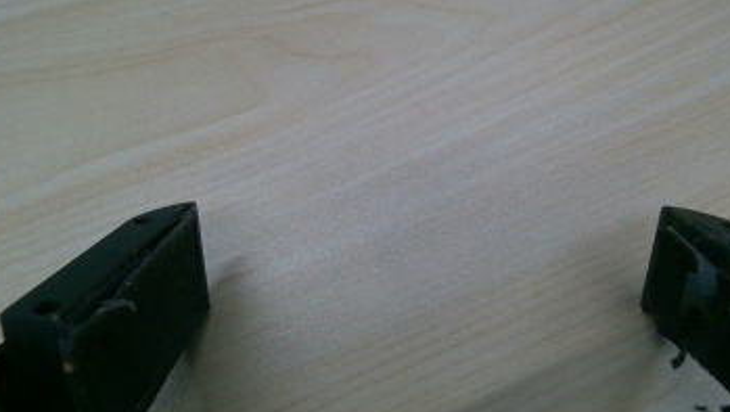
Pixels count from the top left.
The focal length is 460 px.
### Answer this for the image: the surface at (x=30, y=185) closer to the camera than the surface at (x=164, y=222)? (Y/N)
N

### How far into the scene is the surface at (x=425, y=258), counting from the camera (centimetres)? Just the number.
11.0

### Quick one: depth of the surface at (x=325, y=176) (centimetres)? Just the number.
12.1

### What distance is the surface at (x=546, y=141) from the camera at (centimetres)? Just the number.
12.2

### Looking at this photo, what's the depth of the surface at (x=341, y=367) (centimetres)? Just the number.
10.1

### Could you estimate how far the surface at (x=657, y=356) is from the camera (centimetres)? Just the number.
9.8

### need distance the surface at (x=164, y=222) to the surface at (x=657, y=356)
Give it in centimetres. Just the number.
10.7

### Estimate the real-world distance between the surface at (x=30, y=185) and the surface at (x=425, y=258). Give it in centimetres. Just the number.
10.7

